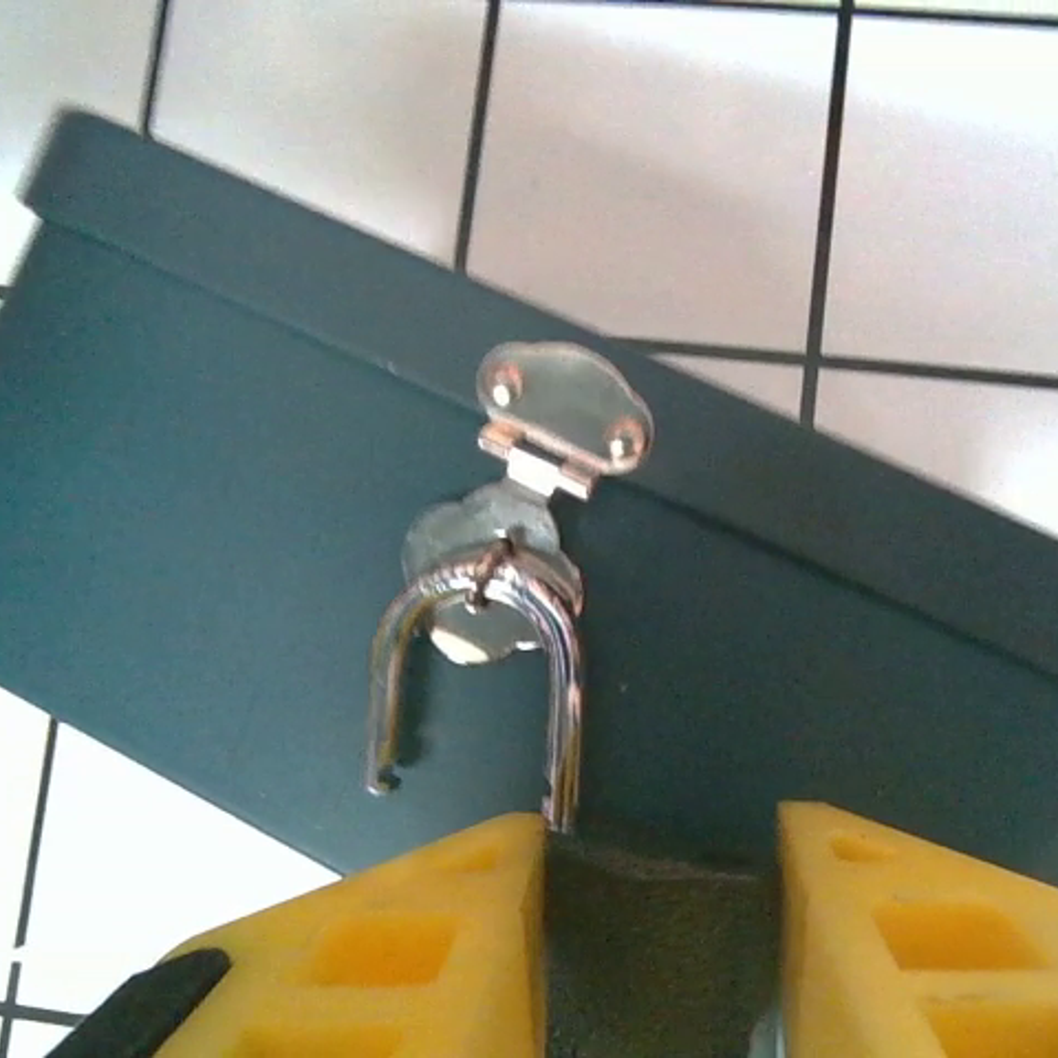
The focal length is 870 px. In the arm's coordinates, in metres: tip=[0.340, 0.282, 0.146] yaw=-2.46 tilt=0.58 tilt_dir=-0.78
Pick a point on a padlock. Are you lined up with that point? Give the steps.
Padlock: at (657, 953)
Going straight down, the gripper lands at: (660, 859)
Gap right in the image ≈ 0.000 m
Gap up in the image ≈ -0.006 m
Image right, in the arm's axes = (cos(yaw), sin(yaw)) = (cos(-2.46), sin(-2.46)) = (-0.777, -0.630)
Image up, in the arm's axes = (-sin(yaw), cos(yaw)) = (0.630, -0.777)
Move = gap right · image right + gap up · image up = 0.000 · (-0.777, -0.630) + (-0.006) · (0.630, -0.777) = (-0.004, 0.005) m
Target = tip + move = (0.340, 0.282) + (-0.004, 0.005) = (0.336, 0.287) m
Distance to move = √((-0.004)² + 0.005²) = 0.006 m
Lined up (within 0.02 m)? 0.006 < 0.02, so yes
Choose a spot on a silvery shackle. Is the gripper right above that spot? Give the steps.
Silvery shackle: at (565, 706)
Going straight down, the gripper lands at: (660, 859)
Gap right in the image ≈ -0.012 m
Gap up in the image ≈ 0.016 m
Image right, in the arm's axes = (cos(yaw), sin(yaw)) = (cos(-2.46), sin(-2.46)) = (-0.777, -0.630)
Image up, in the arm's axes = (-sin(yaw), cos(yaw)) = (0.630, -0.777)
Move = gap right · image right + gap up · image up = -0.012 · (-0.777, -0.630) + 0.016 · (0.630, -0.777) = (0.019, -0.005) m
Target = tip + move = (0.340, 0.282) + (0.019, -0.005) = (0.359, 0.277) m
Distance to move = √(0.019² + (-0.005)²) = 0.01965 m
Lined up (within 0.02 m)? 0.01965 < 0.02, so yes
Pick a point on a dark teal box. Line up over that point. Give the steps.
Dark teal box: at (201, 508)
Going straight down, the gripper lands at: (660, 859)
Gap right in the image ≈ -0.060 m
Gap up in the image ≈ 0.041 m
Image right, in the arm's axes = (cos(yaw), sin(yaw)) = (cos(-2.46), sin(-2.46)) = (-0.777, -0.630)
Image up, in the arm's axes = (-sin(yaw), cos(yaw)) = (0.630, -0.777)
Move = gap right · image right + gap up · image up = -0.060 · (-0.777, -0.630) + 0.041 · (0.630, -0.777) = (0.072, 0.006) m
Target = tip + move = (0.340, 0.282) + (0.072, 0.006) = (0.412, 0.288) m
Distance to move = √(0.072² + 0.006²) = 0.072 m
Lined up already (within 0.02 m)? 0.072 ≥ 0.02, so no
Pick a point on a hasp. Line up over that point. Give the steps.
Hasp: at (565, 415)
Going straight down, the gripper lands at: (660, 859)
Gap right in the image ≈ -0.011 m
Gap up in the image ≈ 0.051 m
Image right, in the arm's axes = (cos(yaw), sin(yaw)) = (cos(-2.46), sin(-2.46)) = (-0.777, -0.630)
Image up, in the arm's axes = (-sin(yaw), cos(yaw)) = (0.630, -0.777)
Move = gap right · image right + gap up · image up = -0.011 · (-0.777, -0.630) + 0.051 · (0.630, -0.777) = (0.041, -0.033) m
Target = tip + move = (0.340, 0.282) + (0.041, -0.033) = (0.381, 0.249) m
Distance to move = √(0.041² + (-0.033)²) = 0.053 m
Lined up already (within 0.02 m)? 0.053 ≥ 0.02, so no
